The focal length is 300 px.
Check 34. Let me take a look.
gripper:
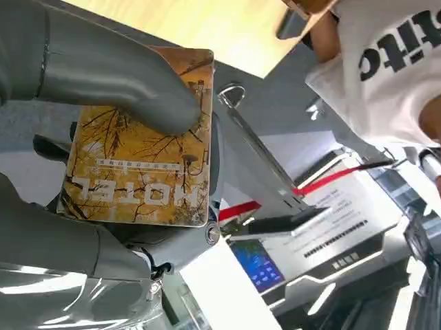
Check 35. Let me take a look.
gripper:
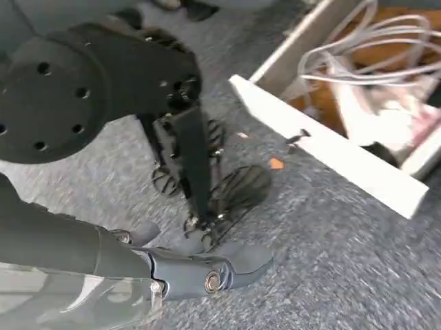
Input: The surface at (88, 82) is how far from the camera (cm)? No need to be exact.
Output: About 22 cm from the camera.
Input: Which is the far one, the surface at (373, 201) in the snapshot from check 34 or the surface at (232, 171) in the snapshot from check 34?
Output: Looks like the surface at (373, 201) in the snapshot from check 34.
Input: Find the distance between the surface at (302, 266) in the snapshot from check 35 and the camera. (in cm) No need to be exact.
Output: Maybe 56 cm.
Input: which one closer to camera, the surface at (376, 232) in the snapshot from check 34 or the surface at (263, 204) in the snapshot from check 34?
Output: The surface at (263, 204) in the snapshot from check 34, I think.
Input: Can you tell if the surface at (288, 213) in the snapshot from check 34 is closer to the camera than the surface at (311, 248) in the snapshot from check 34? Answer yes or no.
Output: Yes.
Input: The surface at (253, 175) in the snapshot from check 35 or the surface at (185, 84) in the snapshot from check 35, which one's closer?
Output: Pretty sure it's the surface at (185, 84) in the snapshot from check 35.
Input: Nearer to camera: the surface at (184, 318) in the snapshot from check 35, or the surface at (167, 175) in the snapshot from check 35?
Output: Closer: the surface at (184, 318) in the snapshot from check 35
